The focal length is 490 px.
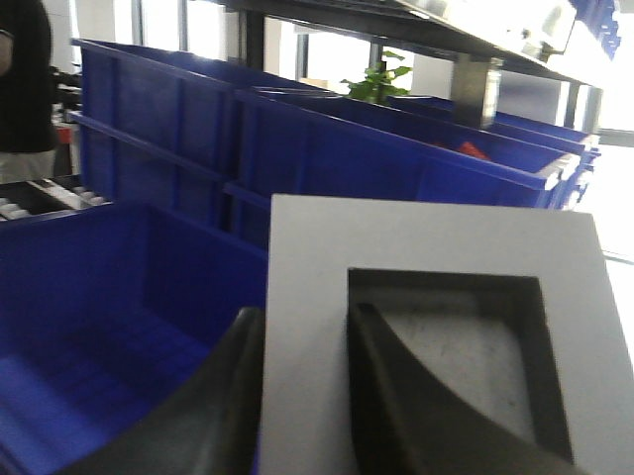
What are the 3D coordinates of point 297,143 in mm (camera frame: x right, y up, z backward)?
(-13, 107, -725)

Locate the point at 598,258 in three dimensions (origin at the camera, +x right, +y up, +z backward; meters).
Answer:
(0.073, -0.011, -0.124)

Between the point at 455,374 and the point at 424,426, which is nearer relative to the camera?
the point at 424,426

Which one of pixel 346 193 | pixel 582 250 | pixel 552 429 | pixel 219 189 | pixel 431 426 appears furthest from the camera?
pixel 219 189

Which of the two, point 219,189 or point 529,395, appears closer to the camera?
point 529,395

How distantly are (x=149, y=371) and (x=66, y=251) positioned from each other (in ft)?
0.60

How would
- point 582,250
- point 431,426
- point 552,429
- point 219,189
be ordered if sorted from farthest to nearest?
point 219,189 → point 582,250 → point 552,429 → point 431,426

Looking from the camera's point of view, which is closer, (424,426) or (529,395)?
(424,426)

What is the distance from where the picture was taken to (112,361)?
607 millimetres

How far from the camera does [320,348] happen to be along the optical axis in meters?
0.11

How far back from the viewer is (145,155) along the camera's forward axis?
0.94 meters

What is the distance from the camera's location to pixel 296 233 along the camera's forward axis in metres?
0.12

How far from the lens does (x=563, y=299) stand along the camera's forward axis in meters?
0.12

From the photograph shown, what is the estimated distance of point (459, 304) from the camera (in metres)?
0.14

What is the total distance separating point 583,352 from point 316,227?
0.07 metres

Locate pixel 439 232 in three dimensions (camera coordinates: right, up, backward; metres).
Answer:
(0.035, -0.004, -0.129)

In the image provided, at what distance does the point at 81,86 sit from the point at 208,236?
1.843 feet

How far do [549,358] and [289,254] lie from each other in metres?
0.06

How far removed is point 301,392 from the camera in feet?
0.34

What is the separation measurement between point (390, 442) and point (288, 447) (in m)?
0.04

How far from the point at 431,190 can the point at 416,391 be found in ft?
1.88

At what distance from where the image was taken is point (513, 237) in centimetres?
12.7

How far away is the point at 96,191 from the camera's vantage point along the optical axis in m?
1.07
